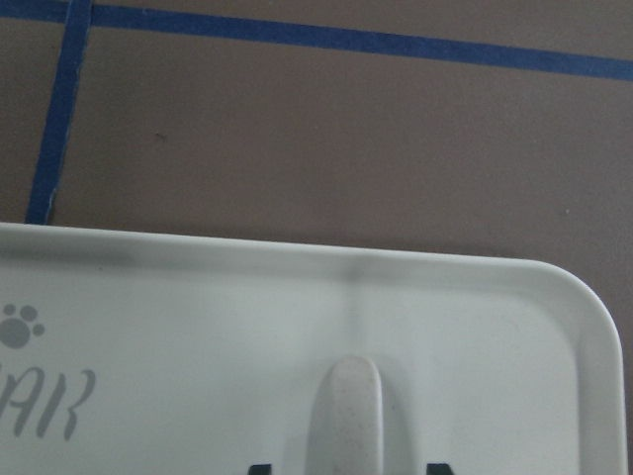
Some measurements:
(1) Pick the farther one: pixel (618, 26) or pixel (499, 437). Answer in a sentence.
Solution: That's pixel (618, 26).
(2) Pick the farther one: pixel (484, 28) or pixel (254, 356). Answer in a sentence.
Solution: That's pixel (484, 28).
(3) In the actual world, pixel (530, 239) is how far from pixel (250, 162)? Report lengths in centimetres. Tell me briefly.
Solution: 11.5 centimetres or so.
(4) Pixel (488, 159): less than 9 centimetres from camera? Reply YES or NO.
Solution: NO
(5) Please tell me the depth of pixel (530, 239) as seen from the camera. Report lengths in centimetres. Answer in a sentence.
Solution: That's 18.2 centimetres.
